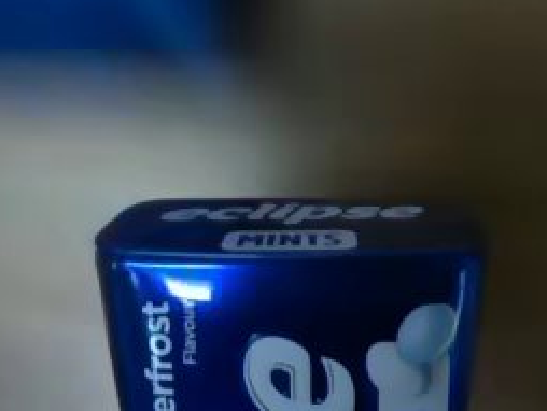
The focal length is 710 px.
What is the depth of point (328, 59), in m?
0.160
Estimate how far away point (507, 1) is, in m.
0.158
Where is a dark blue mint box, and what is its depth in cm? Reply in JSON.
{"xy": [296, 407], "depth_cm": 6.6}
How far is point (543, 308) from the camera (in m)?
0.167
